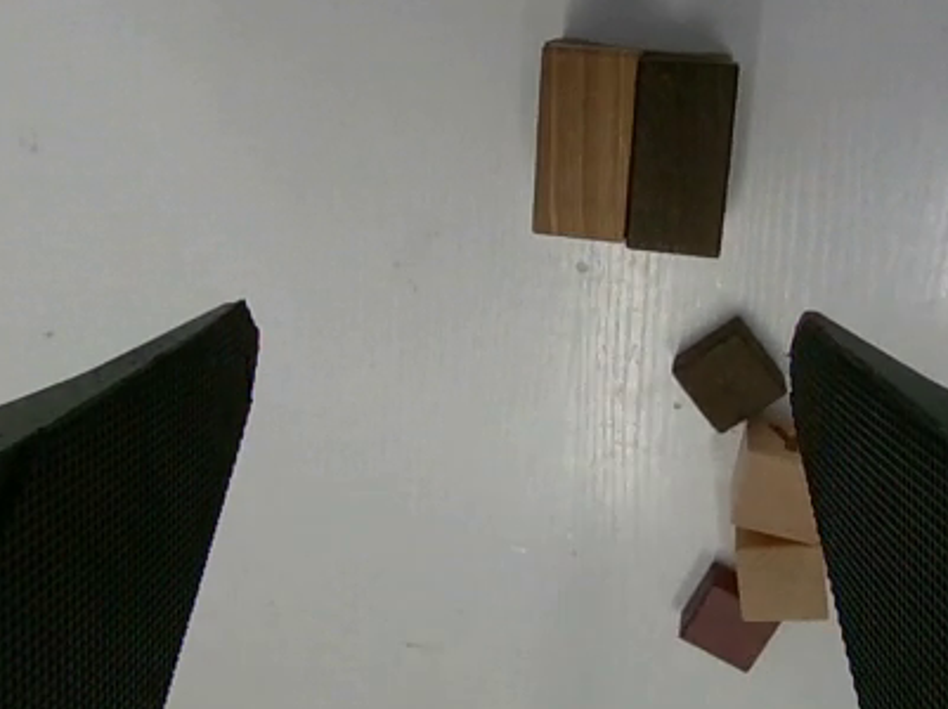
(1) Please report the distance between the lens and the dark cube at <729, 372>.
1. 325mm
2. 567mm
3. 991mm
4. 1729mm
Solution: 1
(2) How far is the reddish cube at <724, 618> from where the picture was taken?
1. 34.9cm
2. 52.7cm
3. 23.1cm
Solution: 1
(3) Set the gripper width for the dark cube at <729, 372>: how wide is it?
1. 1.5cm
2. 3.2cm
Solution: 2
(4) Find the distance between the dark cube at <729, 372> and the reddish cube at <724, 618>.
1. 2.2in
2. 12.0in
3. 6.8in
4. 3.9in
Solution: 4
